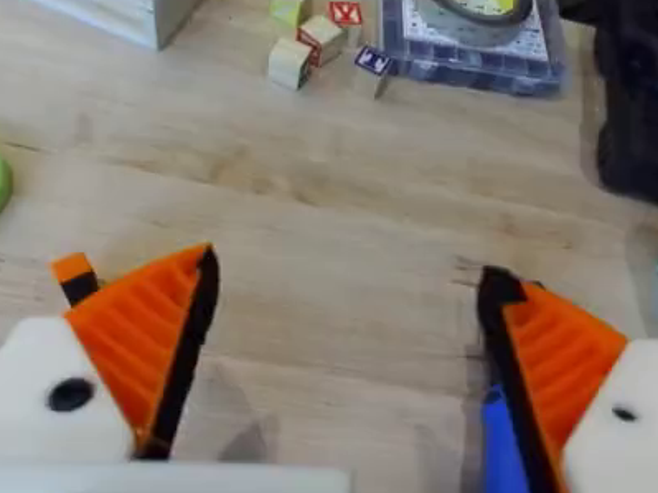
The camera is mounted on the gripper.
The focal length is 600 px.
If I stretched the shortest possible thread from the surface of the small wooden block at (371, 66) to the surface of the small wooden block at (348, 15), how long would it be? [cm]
2.7
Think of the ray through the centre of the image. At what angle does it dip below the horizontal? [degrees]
60
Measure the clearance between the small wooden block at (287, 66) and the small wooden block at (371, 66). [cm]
4.2
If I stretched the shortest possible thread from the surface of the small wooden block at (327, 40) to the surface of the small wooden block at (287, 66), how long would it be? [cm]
1.1
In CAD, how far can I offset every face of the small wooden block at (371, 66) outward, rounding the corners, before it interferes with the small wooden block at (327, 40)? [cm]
2.4
